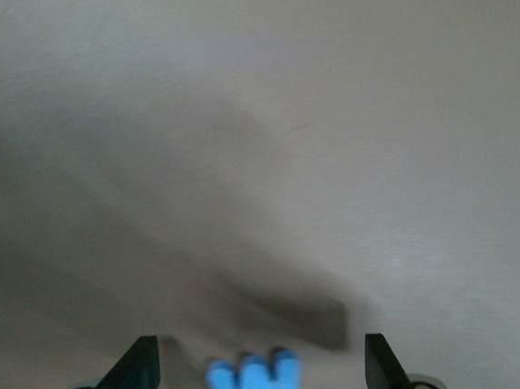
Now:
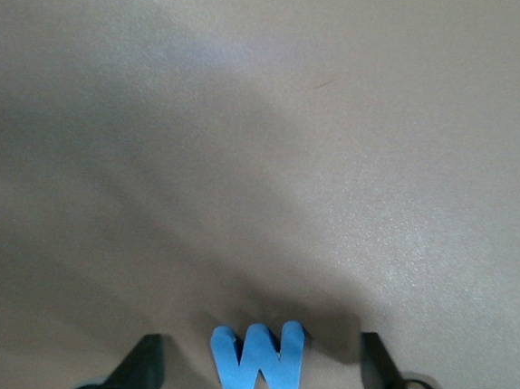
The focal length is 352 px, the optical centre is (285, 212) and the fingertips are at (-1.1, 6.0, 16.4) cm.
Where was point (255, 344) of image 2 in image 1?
[251, 376]
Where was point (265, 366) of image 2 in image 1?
out of view
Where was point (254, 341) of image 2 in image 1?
[250, 373]
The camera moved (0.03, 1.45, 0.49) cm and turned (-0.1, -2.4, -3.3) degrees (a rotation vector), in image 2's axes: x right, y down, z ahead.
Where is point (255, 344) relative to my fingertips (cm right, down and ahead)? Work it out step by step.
Same point in image 1: (251, 376)
Lens distortion: small
With the camera's turn undone = (251, 376) rotated by (0.1, 2.4, 3.3) degrees = (257, 373)
Shift in y = 373 - 344 = 29 px
Pixels from centre = 373 - 212 = 161 px
Depth = (focal length × move down - pixels from centre × move ahead) / shift = (352 × 1.45 - 161 × 0.49) / 29 = (510.4 - 78.89) / 29 = 431.51 / 29 = 14.9 cm
Right of the camera = (x - centre x) × depth / focal length = (255 - 285) × 14.9 / 352 = -1.3 cm
Down from the camera = (y - centre y) × depth / focal length = (344 - 212) × 14.9 / 352 = 5.6 cm
From the fingertips = (right, down, depth) - fingertips = (-1.3, 5.6, 14.9) - (-1.1, 6.0, 16.4) = (-0.2, -0.4, -1.5) cm
If I closed now, would that point be between the fingertips? yes
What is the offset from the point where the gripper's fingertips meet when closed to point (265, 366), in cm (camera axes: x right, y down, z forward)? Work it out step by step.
Same point in image 1: out of view, so can't triangulate
Estimated depth ≈ 14.7 cm
Right of the camera = (x - centre x) × depth / focal length = (265 - 285) × 14.7 / 352 = -0.8 cm
Down from the camera = (y - centre y) × depth / focal length = (366 - 212) × 14.7 / 352 = 6.4 cm
From the fingertips = (right, down, depth) - fingertips = (-0.8, 6.4, 14.7) - (-1.1, 6.0, 16.4) = (0.3, 0.4, -1.7) cm
If I closed now, would that point be between the fingertips? yes
